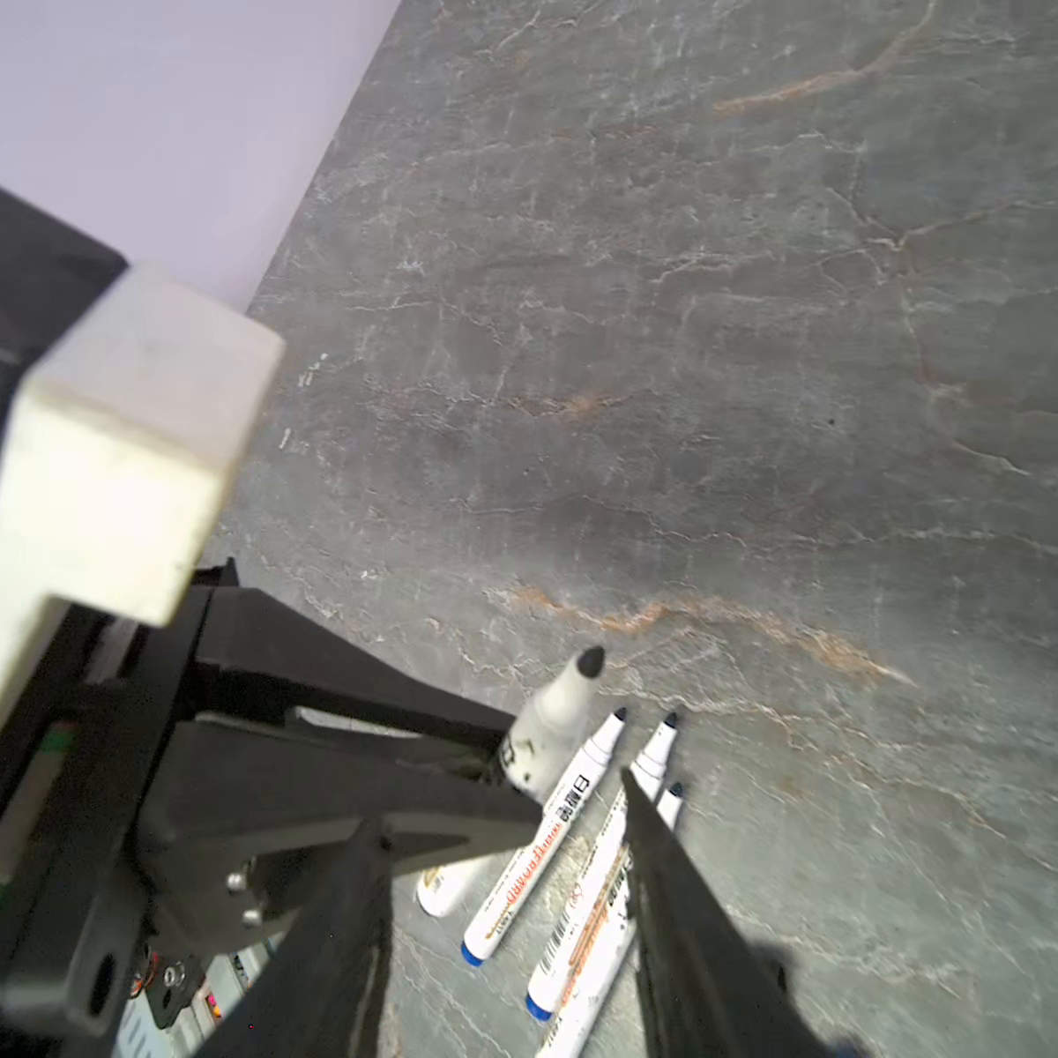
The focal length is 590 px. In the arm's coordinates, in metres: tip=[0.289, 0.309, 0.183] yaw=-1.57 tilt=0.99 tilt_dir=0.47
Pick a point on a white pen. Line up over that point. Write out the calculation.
White pen: at (497, 909)
Going straight down, the gripper lands at: (759, 794)
Gap right in the picture ≈ -0.113 m
Gap up in the picture ≈ -0.044 m
Picture right, in the arm's axes = (cos(yaw), sin(yaw)) = (cos(-1.57), sin(-1.57)) = (0.001, -1.000)
Picture up, in the arm's axes = (-sin(yaw), cos(yaw)) = (1.000, 0.001)
Move = gap right × picture right + gap up × picture up = -0.113 × (0.001, -1.000) + (-0.044) × (1.000, 0.001) = (-0.044, 0.113) m
Target = tip + move = (0.289, 0.309) + (-0.044, 0.113) = (0.245, 0.422) m
Length of the move = √((-0.044)² + 0.113²) = 0.121 m
Lined up to begin with (within 0.02 m)? 0.121 ≥ 0.02, so no
